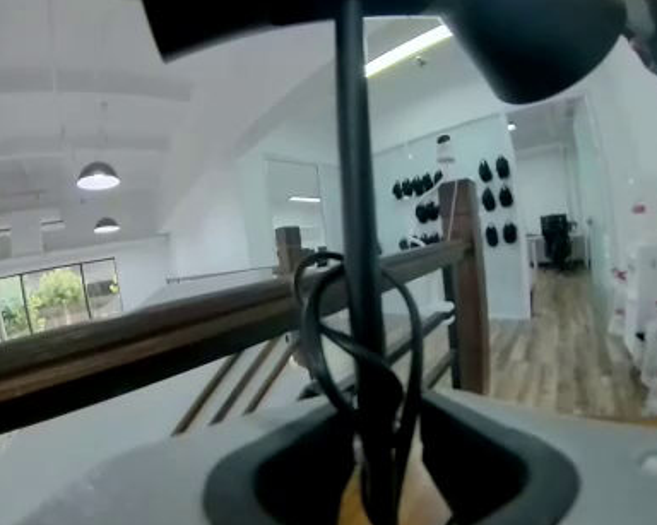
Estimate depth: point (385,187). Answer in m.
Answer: 3.486
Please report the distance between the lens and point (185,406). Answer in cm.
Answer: 143.2
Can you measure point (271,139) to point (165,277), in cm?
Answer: 446.9
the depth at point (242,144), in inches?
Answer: 96.2
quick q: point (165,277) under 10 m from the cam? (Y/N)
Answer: Y
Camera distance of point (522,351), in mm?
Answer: 1892
